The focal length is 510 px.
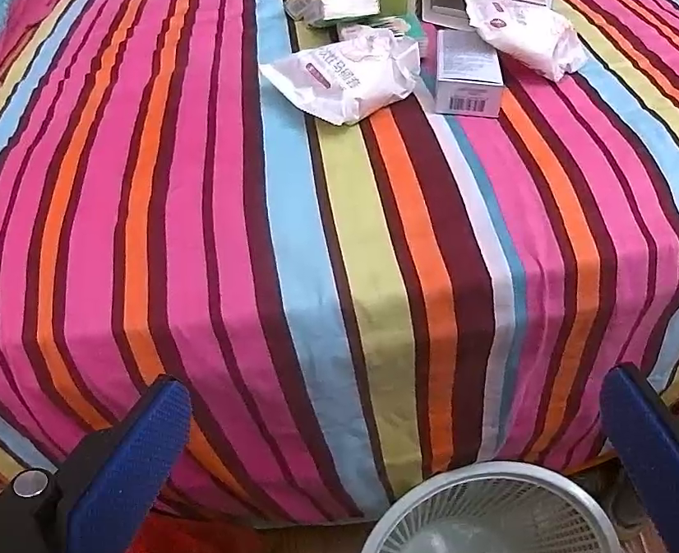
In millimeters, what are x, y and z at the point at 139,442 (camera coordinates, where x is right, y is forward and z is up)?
(-39, 89, -32)

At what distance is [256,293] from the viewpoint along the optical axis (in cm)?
27.9

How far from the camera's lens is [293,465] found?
36.3 centimetres

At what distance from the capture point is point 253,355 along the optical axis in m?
0.282

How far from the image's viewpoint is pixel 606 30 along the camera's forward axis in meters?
0.423

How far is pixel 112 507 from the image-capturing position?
0.076m

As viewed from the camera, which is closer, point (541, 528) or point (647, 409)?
point (647, 409)

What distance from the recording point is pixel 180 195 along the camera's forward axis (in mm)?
318

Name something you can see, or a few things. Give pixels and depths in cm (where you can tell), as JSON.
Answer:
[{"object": "striped bed", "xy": [313, 241], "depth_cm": 29.1}, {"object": "trash", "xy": [412, 30]}]

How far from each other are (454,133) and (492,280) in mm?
115

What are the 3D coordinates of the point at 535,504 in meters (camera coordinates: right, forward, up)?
(0.198, 0.465, -0.243)

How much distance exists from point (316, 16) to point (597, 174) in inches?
10.56

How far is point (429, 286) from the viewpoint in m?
0.275

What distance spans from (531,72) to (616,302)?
210 mm

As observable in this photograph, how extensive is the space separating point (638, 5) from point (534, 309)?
0.463 m

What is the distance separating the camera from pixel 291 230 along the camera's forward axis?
0.970 feet

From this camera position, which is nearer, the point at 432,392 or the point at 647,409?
the point at 647,409

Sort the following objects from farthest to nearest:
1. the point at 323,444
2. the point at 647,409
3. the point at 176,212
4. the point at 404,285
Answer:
the point at 323,444, the point at 176,212, the point at 404,285, the point at 647,409
